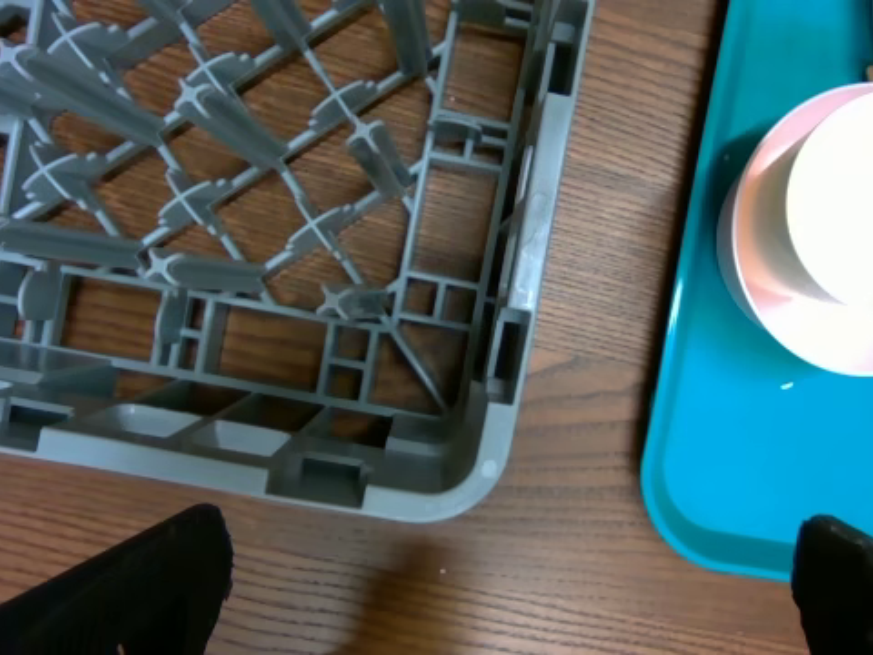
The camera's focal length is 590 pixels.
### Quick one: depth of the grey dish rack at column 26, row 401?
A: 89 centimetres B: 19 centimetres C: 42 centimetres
B: 19 centimetres

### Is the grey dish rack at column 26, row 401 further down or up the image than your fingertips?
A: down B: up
B: up

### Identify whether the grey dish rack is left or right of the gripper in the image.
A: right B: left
B: left

